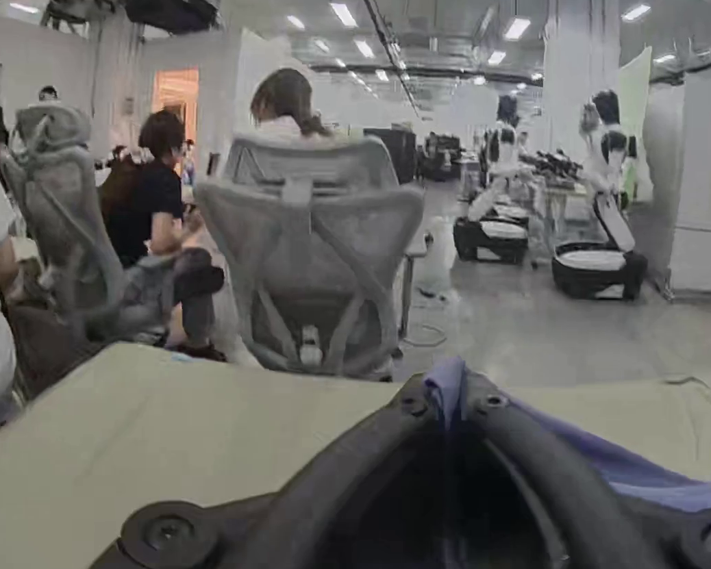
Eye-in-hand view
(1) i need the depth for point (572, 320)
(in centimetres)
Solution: approx. 218.5 cm
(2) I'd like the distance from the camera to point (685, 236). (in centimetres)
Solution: approx. 216.6 cm
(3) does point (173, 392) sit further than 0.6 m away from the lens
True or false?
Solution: true
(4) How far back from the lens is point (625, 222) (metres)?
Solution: approx. 2.345 m
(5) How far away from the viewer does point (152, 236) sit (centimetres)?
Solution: approx. 129.2 cm
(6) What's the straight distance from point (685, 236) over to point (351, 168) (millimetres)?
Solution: approx. 2820 mm
